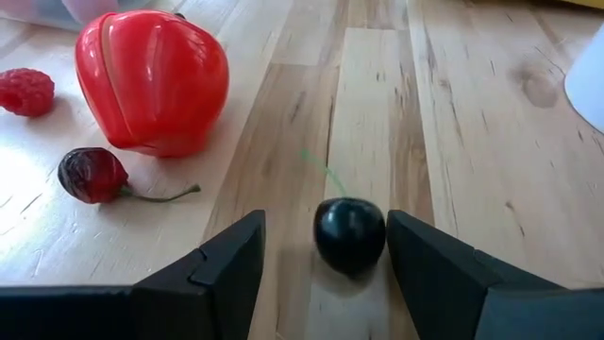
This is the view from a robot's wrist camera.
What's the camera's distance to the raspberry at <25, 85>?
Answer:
approximately 154mm
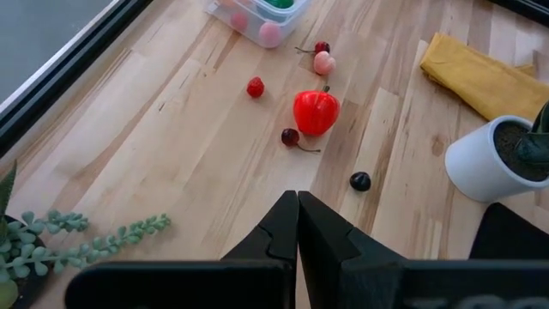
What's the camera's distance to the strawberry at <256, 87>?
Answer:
approximately 362mm
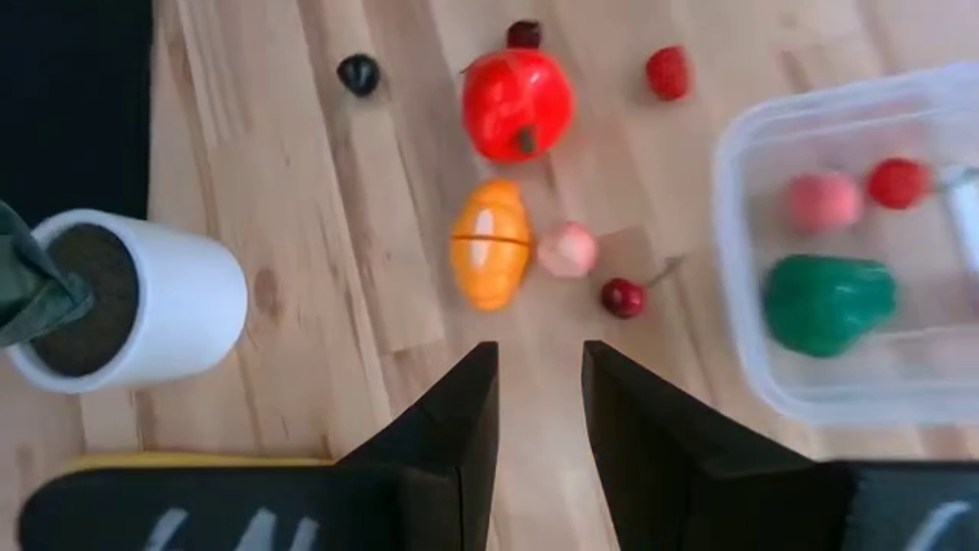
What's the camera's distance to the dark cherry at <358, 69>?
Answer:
approximately 297mm
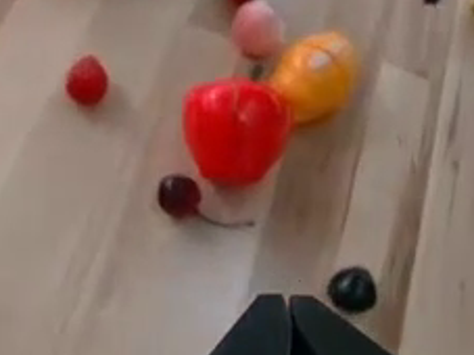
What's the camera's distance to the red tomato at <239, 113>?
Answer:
approximately 339mm
